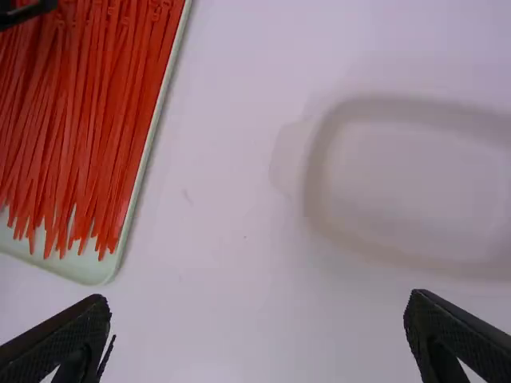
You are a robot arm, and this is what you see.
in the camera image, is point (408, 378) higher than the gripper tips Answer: no
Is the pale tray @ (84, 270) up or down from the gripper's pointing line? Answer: down
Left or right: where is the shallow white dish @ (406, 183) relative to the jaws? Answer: right
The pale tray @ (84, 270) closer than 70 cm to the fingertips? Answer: yes
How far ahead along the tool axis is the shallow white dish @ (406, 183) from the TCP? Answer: approx. 18.2 cm
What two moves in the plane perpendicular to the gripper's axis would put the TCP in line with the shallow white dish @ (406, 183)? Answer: right 13.1 cm; down 3.8 cm
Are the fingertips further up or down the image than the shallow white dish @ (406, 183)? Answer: down
